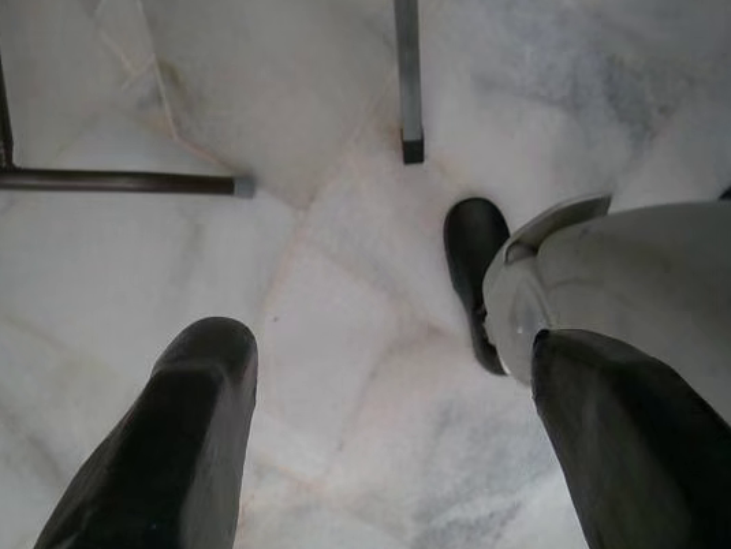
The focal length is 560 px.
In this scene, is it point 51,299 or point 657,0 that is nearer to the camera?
point 657,0

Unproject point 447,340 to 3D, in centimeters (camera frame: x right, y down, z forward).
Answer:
(9.4, 7.5, 63.2)

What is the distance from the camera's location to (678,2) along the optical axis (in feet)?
1.898

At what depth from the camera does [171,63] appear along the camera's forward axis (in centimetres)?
61.7

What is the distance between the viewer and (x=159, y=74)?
2.032 ft

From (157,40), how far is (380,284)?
36.8 centimetres

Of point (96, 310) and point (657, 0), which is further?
point (96, 310)

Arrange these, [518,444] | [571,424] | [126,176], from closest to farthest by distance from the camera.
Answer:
[571,424] → [126,176] → [518,444]

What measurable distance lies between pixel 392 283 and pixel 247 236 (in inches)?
6.85

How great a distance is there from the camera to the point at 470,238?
1.958 feet

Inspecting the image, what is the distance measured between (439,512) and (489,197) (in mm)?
372

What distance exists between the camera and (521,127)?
60.2 cm

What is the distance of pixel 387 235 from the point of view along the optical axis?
0.625 metres

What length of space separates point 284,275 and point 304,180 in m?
0.109

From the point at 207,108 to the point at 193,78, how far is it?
36 mm

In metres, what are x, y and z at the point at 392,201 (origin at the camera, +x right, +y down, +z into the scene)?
(0.031, -0.081, 0.620)

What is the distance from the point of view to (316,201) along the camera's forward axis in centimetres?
62.6

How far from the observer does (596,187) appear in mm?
605

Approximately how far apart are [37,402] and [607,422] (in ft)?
2.523

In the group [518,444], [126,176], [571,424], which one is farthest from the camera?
[518,444]

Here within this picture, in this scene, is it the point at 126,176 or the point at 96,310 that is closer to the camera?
the point at 126,176

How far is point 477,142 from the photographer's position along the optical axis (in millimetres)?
607

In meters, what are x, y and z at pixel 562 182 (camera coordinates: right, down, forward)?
(0.212, -0.099, 0.606)
